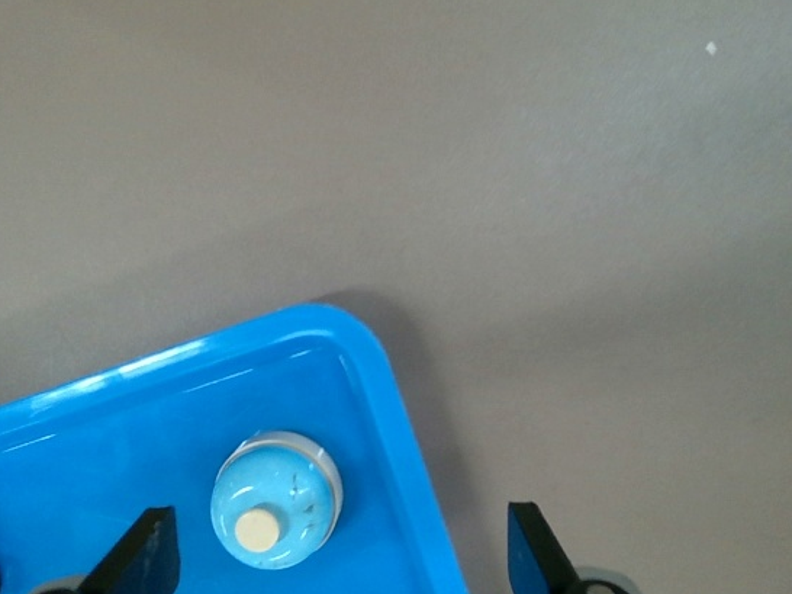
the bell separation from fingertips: 10.5 cm
